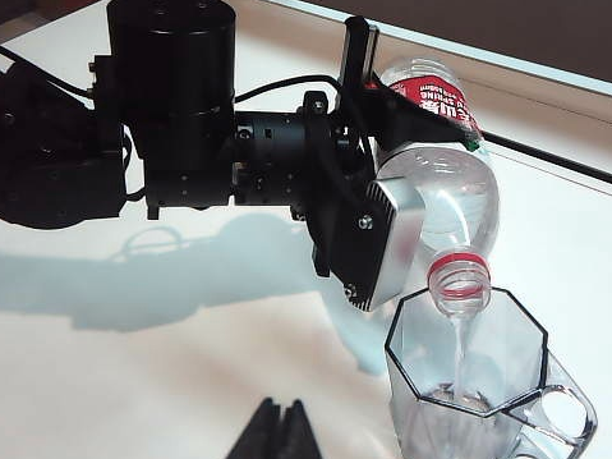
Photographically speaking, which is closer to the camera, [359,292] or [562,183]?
[359,292]

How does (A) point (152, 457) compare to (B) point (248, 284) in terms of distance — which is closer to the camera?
(A) point (152, 457)

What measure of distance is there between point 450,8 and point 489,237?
17.96 inches

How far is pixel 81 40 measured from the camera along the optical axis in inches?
32.85

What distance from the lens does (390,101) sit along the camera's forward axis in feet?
1.068

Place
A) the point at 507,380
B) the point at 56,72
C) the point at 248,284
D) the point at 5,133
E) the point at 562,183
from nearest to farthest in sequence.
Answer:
the point at 5,133 → the point at 507,380 → the point at 248,284 → the point at 562,183 → the point at 56,72

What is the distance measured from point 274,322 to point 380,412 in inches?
4.18

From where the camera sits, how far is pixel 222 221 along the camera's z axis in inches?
20.93

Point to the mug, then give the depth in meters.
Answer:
[468, 418], 0.278 meters

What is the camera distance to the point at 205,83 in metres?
0.294

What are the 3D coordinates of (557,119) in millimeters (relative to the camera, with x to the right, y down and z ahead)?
(265, -116, 595)

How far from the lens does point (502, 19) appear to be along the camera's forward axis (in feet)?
2.074

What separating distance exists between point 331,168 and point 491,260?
0.224 metres

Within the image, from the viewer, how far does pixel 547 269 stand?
1.491 ft

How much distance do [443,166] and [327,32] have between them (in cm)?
54.2

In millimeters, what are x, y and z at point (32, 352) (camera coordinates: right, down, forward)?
(-201, 90, 449)

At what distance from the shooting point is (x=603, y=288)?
43.6 centimetres

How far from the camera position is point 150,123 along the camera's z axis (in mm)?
304
